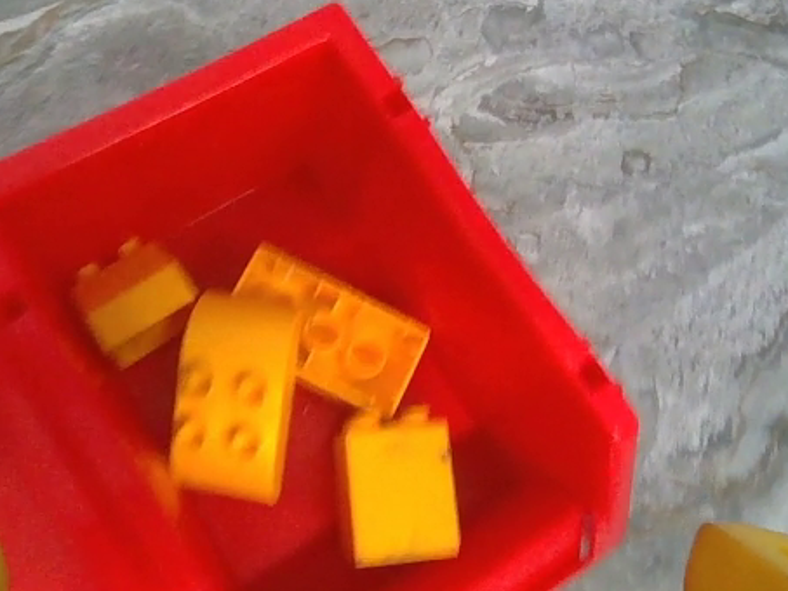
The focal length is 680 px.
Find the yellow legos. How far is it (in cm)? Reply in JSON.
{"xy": [273, 397], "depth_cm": 19.8}
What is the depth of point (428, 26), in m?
0.282
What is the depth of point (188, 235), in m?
0.245
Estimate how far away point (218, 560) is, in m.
0.211
